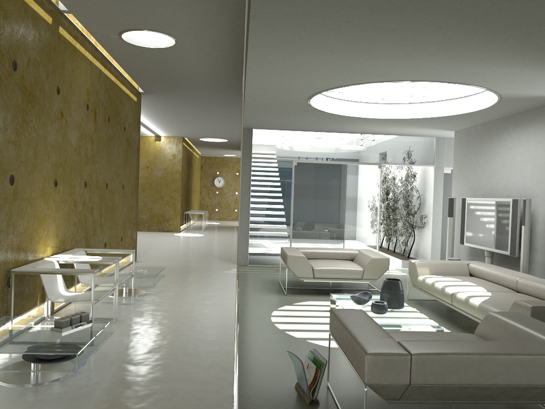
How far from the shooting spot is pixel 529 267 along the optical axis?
6350mm

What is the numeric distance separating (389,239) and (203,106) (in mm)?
5330

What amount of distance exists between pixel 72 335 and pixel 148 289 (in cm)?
316

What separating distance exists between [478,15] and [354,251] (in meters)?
4.64

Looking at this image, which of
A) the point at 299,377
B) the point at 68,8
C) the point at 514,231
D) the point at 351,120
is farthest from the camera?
the point at 351,120

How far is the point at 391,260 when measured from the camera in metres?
10.3

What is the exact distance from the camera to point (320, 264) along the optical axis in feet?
22.3

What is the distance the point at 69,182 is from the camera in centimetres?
557

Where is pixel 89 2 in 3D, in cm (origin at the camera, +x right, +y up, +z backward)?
(-188, 206, -484)

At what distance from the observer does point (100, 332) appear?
3.67 m

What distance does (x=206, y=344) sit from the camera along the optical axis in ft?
14.3

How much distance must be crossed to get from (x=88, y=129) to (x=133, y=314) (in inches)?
99.1

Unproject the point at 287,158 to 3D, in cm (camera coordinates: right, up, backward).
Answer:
(29, 90, -935)

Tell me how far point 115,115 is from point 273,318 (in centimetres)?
426

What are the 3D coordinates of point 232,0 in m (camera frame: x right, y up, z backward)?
(-0.40, 2.01, -4.64)

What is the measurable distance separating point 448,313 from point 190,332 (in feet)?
10.6

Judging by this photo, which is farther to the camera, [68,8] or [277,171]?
[277,171]

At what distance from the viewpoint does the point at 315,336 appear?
474 cm

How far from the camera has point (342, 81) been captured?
528cm

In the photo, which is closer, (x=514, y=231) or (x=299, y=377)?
(x=299, y=377)

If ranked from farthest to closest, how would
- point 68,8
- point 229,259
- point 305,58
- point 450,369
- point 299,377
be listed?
point 229,259, point 68,8, point 305,58, point 299,377, point 450,369

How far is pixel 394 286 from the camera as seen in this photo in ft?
16.9
